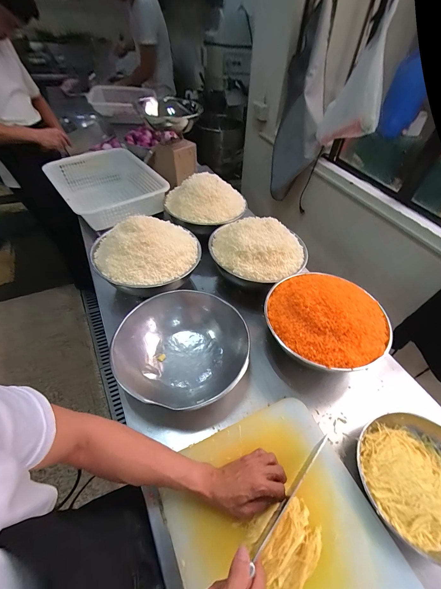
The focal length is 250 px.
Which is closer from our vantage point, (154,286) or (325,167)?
(154,286)

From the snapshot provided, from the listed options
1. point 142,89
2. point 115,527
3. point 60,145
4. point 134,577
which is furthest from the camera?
point 142,89

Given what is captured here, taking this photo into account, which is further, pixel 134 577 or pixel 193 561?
pixel 193 561

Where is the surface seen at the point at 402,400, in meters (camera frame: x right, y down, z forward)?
(0.470, 0.276, 0.584)

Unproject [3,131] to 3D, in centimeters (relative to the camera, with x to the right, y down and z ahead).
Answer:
(-100.8, -74.0, 133.2)

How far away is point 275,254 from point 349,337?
0.317 meters

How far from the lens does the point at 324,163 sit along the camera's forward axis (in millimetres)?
1501

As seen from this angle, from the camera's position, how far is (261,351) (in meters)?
0.690

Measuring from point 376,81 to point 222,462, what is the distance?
1558 mm

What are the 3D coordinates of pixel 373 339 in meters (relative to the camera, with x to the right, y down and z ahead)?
(0.351, 0.107, 0.538)

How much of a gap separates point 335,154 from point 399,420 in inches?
58.47

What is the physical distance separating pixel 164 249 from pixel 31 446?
544 millimetres

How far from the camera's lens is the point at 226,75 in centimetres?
224.9

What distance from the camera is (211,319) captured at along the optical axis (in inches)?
26.69

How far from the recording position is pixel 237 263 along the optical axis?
2.394 ft

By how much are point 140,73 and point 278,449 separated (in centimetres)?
277.6

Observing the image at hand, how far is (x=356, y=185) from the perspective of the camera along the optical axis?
1.399 meters

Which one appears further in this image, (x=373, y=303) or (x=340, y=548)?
(x=373, y=303)

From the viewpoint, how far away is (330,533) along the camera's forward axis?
15.15 inches

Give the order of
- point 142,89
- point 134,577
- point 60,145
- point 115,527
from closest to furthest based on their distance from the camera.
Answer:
point 134,577 < point 115,527 < point 60,145 < point 142,89

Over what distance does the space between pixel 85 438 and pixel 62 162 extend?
1.242m

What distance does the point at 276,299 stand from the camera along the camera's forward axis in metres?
0.641

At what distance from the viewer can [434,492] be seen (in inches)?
15.82
